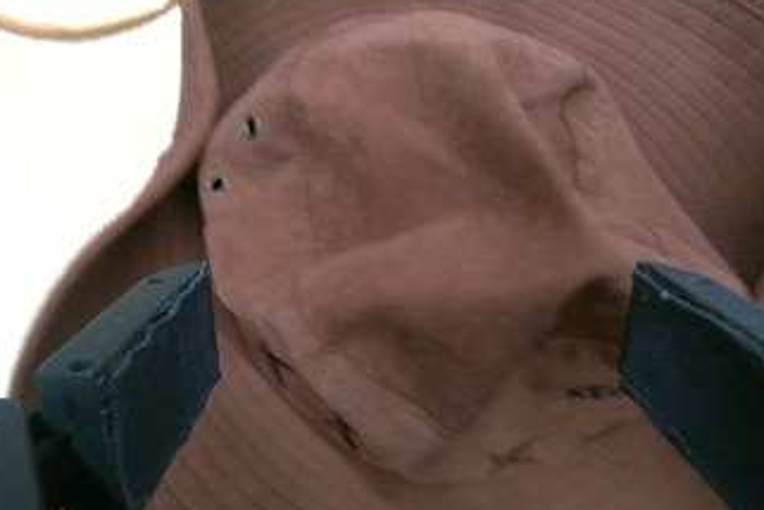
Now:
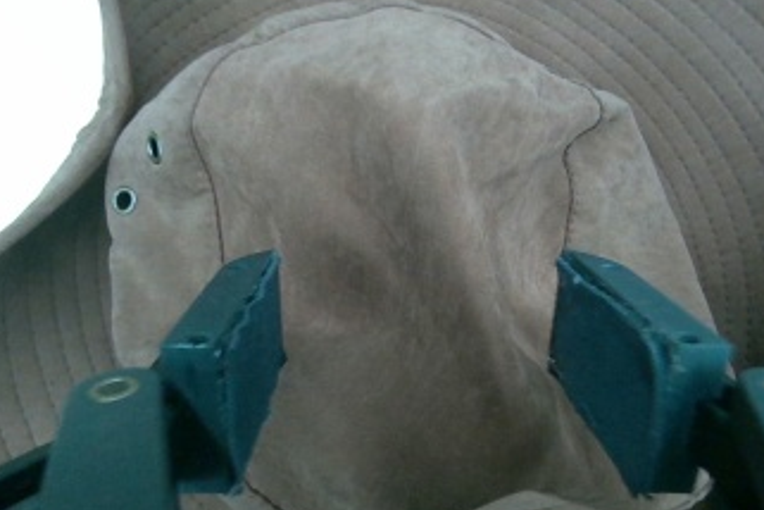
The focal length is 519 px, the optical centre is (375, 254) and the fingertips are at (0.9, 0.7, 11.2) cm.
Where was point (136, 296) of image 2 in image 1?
[233, 257]
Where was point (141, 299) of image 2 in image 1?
[237, 258]
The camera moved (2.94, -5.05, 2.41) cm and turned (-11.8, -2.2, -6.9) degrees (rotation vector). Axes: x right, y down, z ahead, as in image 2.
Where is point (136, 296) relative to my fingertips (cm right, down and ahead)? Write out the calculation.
In image 1: (233, 257)
Lens distortion: small
Corrected for the turn = (233, 257) rotated by (11.8, 2.2, 6.9) degrees = (258, 133)
Shift in y = 133 - 296 = -163 px
Pixels from centre = 133 - 254 = -121 px
Depth = (focal length * move down - pixels from centre * move ahead) / shift = (519 * (-5.05) - (-121) * 2.41) / (-163) = (-2620.95 - (-291.61)) / (-163) = -2329.34 / (-163) = 14.3 cm
Right of the camera = (x - centre x) * depth / focal length = (136 - 375) * 14.3 / 519 = -6.6 cm
Down from the camera = (y - centre y) * depth / focal length = (296 - 254) * 14.3 / 519 = 1.2 cm
From the fingertips = (right, down, depth) - fingertips = (-6.6, 1.2, 14.3) - (0.9, 0.7, 11.2) = (-7.5, 0.5, 3.1) cm
Between the fingers? no
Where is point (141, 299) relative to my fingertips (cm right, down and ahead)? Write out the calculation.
In image 1: (237, 258)
Lens distortion: small
Corrected for the turn = (237, 258) rotated by (11.8, 2.2, 6.9) degrees = (262, 135)
Shift in y = 135 - 299 = -164 px
Pixels from centre = 135 - 254 = -119 px
Depth = (focal length * move down - pixels from centre * move ahead) / shift = (519 * (-5.05) - (-119) * 2.41) / (-164) = (-2620.95 - (-286.79)) / (-164) = -2334.16 / (-164) = 14.2 cm
Right of the camera = (x - centre x) * depth / focal length = (141 - 375) * 14.2 / 519 = -6.4 cm
Down from the camera = (y - centre y) * depth / focal length = (299 - 254) * 14.2 / 519 = 1.2 cm
From the fingertips = (right, down, depth) - fingertips = (-6.4, 1.2, 14.2) - (0.9, 0.7, 11.2) = (-7.3, 0.5, 3.0) cm
Between the fingers? no
